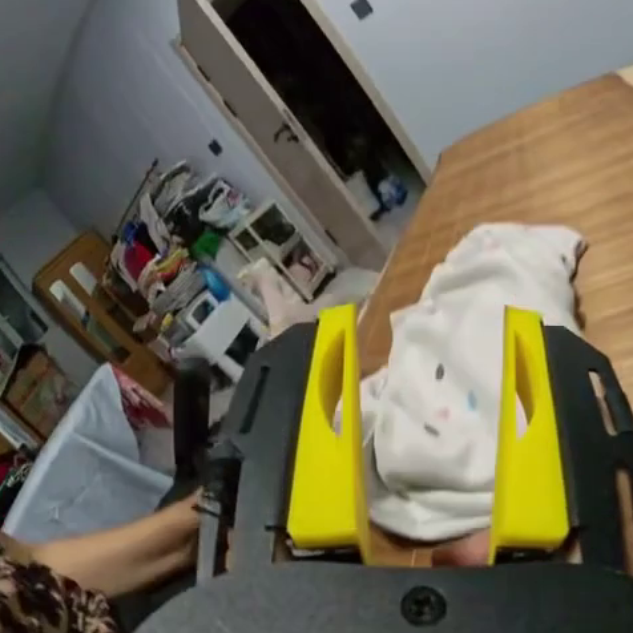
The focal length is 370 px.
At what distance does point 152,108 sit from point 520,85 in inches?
119.83

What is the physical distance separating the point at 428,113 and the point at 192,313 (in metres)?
2.21

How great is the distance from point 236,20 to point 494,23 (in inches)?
79.13

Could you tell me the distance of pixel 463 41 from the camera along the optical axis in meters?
1.69

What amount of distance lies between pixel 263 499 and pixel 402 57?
250.5 cm

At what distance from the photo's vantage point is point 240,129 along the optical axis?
9.383ft

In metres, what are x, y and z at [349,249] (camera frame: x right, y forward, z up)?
(0.261, 3.154, 0.568)

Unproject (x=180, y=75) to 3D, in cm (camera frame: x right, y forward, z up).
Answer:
(-125.6, 274.3, 193.5)

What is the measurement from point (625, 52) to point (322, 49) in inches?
79.89

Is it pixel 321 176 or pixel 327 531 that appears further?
pixel 321 176

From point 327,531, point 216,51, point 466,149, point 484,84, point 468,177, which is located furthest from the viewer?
point 216,51

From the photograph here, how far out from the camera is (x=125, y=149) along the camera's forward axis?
3523mm

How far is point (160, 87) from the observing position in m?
2.89

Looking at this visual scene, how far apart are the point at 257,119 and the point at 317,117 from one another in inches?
49.21

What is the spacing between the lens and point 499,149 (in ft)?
4.01

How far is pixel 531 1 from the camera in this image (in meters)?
1.33

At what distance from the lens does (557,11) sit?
4.203 feet

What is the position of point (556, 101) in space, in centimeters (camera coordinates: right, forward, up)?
(96.5, 122.8, 96.4)

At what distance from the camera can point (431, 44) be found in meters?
1.80

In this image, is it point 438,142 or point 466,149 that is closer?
point 466,149

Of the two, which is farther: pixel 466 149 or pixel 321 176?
pixel 321 176

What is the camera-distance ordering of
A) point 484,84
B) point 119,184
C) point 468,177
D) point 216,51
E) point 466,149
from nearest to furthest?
1. point 468,177
2. point 466,149
3. point 484,84
4. point 216,51
5. point 119,184

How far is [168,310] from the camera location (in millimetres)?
2999
